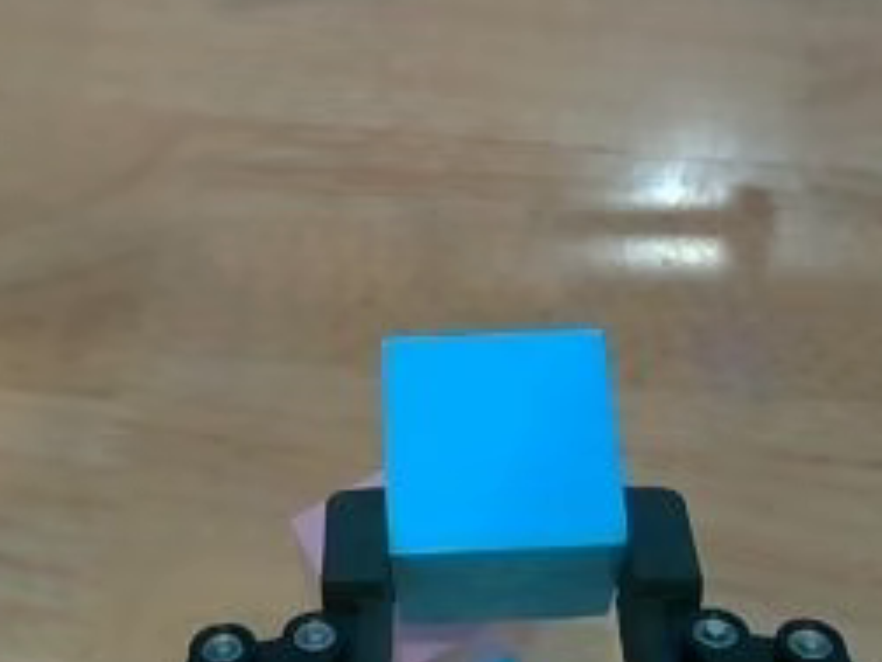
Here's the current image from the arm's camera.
| lens-to-blue block at [502, 467] distance (cm) | 16.7 |
